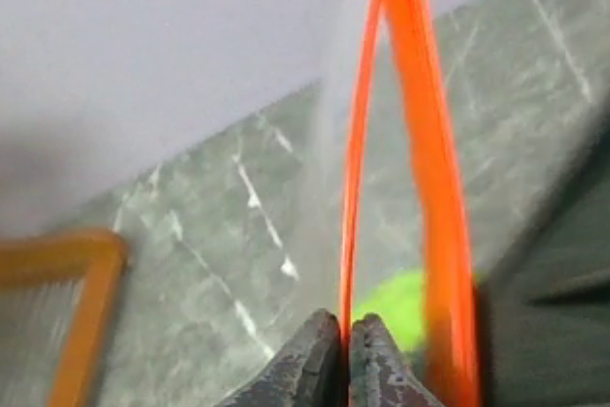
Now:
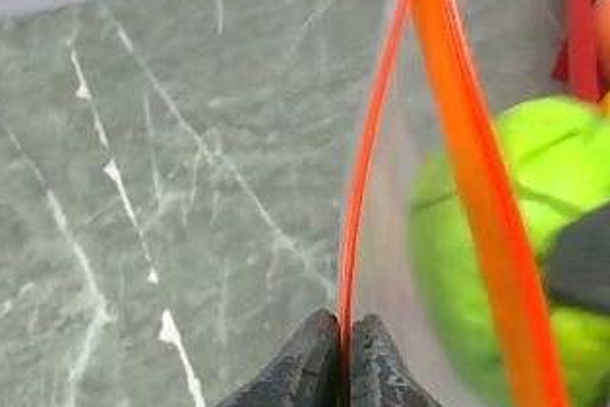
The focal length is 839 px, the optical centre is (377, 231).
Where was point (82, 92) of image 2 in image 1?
[253, 201]
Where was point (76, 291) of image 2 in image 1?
hidden
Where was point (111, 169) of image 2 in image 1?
[287, 267]
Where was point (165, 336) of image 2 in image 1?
out of view
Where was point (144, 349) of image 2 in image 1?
out of view
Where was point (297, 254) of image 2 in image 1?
hidden
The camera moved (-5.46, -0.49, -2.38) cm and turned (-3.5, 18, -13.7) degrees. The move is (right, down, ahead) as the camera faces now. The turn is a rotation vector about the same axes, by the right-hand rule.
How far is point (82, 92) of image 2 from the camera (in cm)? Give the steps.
Match in image 1: (253, 201)
Lens distortion: small
Corrected for the turn = (253, 201) rotated by (3.5, -18, 13.7) degrees = (-19, 78)
Shift in x = -19 - 82 = -101 px
Pixels from centre = -19 - 377 = -396 px
Depth = (focal length * move right - pixels from centre * move ahead) / shift = (839 * (-5.46) - (-396) * (-2.38)) / (-101) = (-4580.94 - 942.48) / (-101) = -5523.42 / (-101) = 54.7 cm
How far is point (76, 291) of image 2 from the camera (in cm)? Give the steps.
Match in image 1: hidden, so can't triangulate
Depth ≈ 46.5 cm
